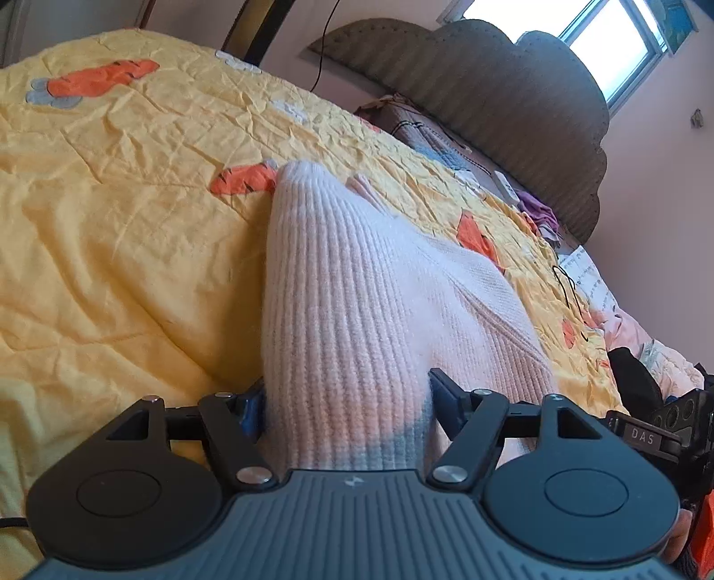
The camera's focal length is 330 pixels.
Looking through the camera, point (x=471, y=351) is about 187 mm away.
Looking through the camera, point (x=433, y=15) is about 930 mm away.
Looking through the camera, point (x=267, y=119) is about 370 mm away.
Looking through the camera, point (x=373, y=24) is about 945 mm away.
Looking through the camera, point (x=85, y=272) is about 140 mm away.
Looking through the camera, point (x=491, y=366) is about 192 mm away.
